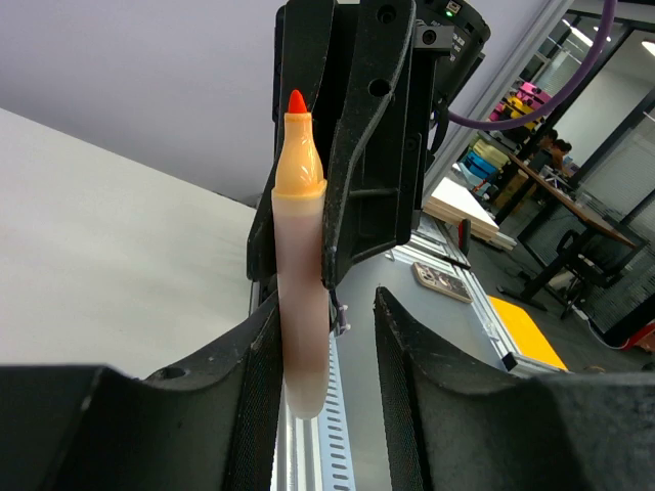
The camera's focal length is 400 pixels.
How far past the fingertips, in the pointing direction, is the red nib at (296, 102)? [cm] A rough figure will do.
2
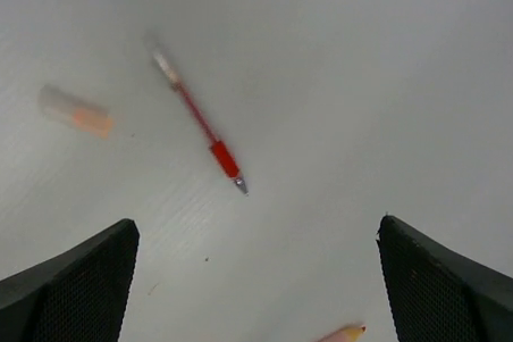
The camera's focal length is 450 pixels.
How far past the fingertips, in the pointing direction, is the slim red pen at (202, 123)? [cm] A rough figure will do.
13
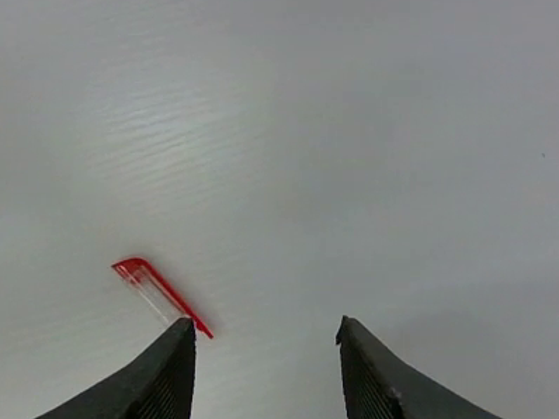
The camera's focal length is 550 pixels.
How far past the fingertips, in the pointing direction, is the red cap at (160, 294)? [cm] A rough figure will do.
6
